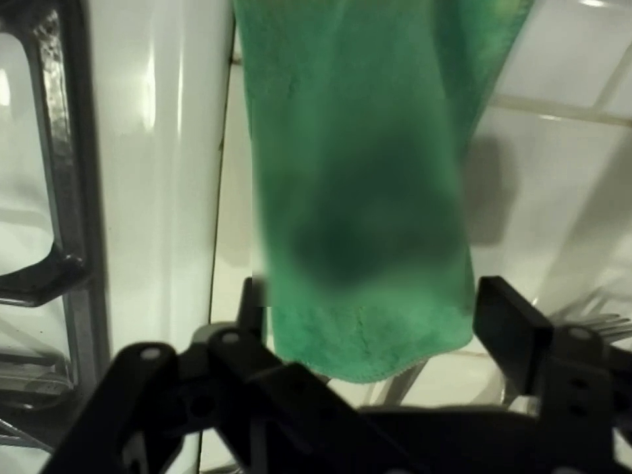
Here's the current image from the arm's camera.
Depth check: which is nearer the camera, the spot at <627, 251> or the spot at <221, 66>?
spot at <221, 66>
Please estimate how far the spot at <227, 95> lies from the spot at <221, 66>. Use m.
0.010
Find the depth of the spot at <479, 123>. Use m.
0.164
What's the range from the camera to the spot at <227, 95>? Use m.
0.163
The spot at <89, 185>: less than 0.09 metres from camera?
nope
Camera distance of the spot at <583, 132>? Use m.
0.169
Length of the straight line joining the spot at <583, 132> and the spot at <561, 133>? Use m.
0.007
